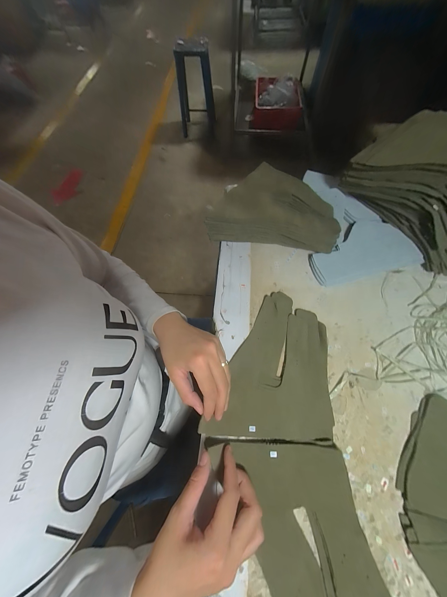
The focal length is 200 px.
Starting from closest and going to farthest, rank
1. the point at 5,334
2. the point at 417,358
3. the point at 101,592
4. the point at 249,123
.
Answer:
the point at 5,334, the point at 101,592, the point at 417,358, the point at 249,123

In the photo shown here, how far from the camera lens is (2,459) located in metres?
0.120

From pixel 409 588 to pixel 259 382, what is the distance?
236 mm

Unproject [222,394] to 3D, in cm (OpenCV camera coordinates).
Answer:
(-0.1, 11.3, 23.6)

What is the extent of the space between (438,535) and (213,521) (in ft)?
0.792

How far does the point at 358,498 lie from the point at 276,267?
317mm

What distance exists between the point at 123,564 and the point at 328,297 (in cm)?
40.5

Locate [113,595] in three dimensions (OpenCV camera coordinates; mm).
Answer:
(-96, 258, 174)

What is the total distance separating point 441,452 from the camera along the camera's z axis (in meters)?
0.240

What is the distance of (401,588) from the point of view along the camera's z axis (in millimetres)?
201

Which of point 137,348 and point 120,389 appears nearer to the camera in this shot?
point 120,389

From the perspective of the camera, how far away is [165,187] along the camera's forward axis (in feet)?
5.110

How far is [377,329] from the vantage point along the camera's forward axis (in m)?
0.305

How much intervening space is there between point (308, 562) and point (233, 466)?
0.393ft

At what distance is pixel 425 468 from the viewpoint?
0.772 ft

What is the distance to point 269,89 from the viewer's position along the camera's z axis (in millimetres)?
1894

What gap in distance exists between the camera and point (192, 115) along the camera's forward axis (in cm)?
208.3

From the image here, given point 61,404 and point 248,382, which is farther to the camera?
point 248,382

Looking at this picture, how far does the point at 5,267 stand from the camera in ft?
0.466

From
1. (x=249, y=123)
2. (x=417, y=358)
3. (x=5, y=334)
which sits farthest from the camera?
(x=249, y=123)

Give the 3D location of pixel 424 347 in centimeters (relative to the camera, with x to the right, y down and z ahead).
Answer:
(29.3, 7.0, 29.0)

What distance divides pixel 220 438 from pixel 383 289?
13.31 inches

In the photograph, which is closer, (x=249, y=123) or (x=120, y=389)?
(x=120, y=389)
